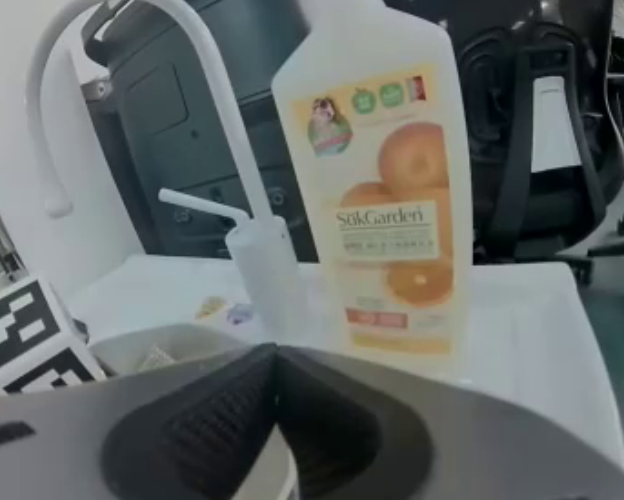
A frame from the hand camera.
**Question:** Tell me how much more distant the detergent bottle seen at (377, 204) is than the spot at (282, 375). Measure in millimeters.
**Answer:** 41 mm.

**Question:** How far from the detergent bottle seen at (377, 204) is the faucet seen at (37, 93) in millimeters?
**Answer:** 306 mm.

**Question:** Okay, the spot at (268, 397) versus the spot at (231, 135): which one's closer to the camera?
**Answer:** The spot at (268, 397).

